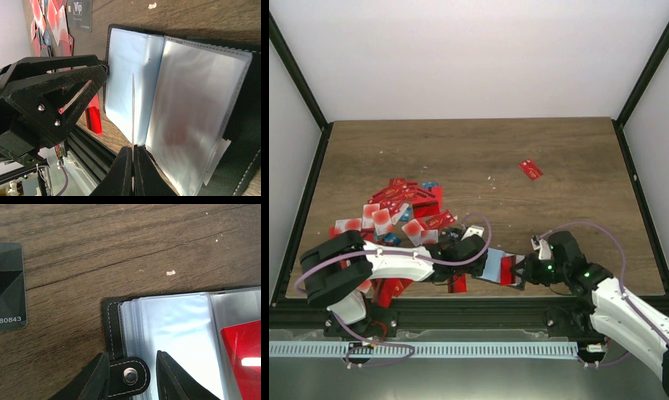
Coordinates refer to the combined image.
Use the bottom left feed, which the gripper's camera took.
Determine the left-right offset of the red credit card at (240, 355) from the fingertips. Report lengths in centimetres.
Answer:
right: 7.0 cm
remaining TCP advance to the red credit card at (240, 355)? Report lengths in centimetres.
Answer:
0.7 cm
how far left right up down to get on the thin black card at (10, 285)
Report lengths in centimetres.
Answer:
left: 7.5 cm / up: 4.1 cm
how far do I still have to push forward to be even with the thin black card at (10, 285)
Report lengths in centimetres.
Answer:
2.0 cm
